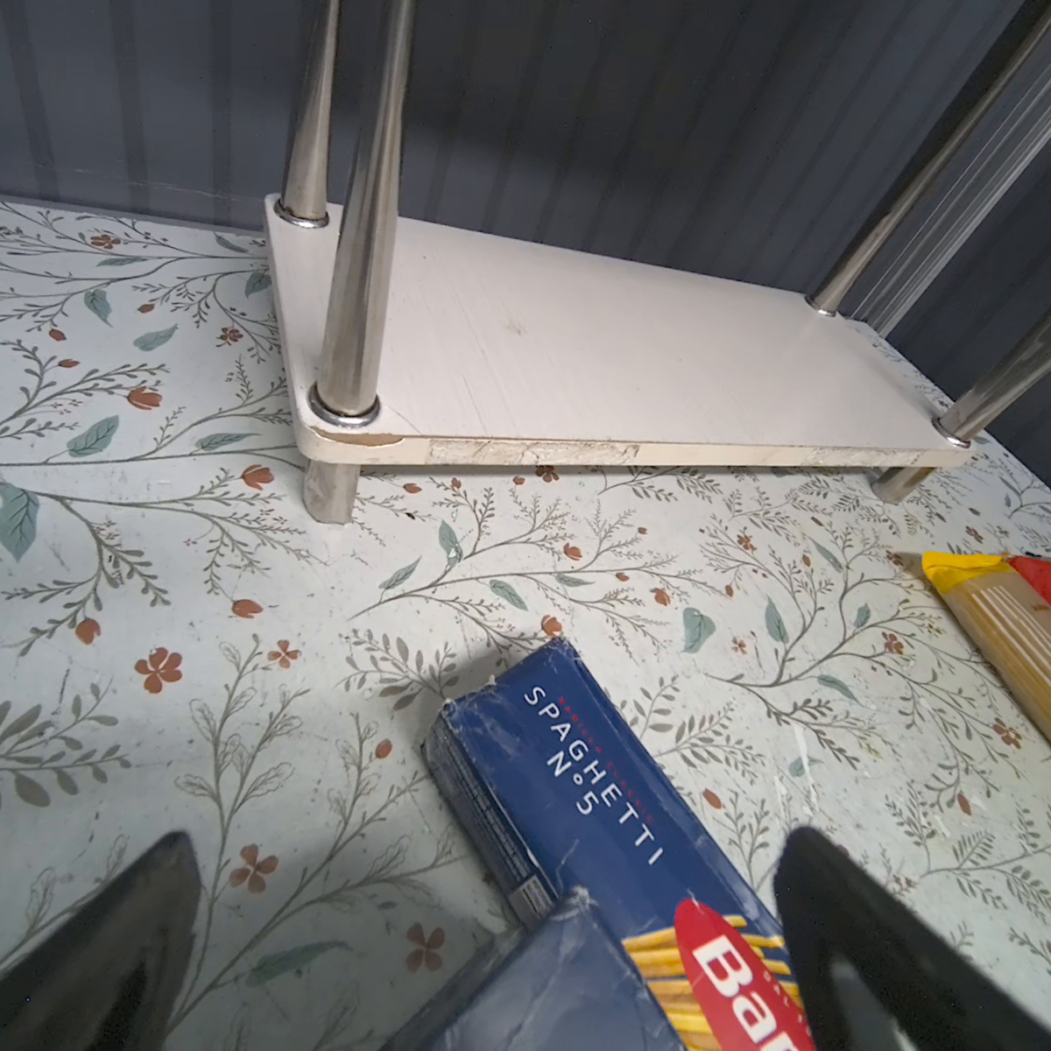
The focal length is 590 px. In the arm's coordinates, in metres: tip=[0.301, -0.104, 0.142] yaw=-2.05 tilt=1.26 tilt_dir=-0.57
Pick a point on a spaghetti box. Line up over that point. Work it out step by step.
Spaghetti box: pixel (593, 782)
Where the gripper would land: (368, 1005)
Offset right in the picture ≈ 0.067 m
Offset up in the picture ≈ 0.056 m
Picture right, in the arm's axes = (cos(yaw), sin(yaw)) = (cos(-2.05), sin(-2.05)) = (-0.461, -0.887)
Picture up, in the arm's axes = (-sin(yaw), cos(yaw)) = (0.887, -0.461)
Move = offset right × picture right + offset up × picture up = 0.067 × (-0.461, -0.887) + 0.056 × (0.887, -0.461) = (0.019, -0.085) m
Target = tip + move = (0.301, -0.104) + (0.019, -0.085) = (0.320, -0.189) m
Length of the move = √(0.019² + (-0.085)²) = 0.087 m
Lined up before moving (within 0.02 m)? 0.087 ≥ 0.02, so no
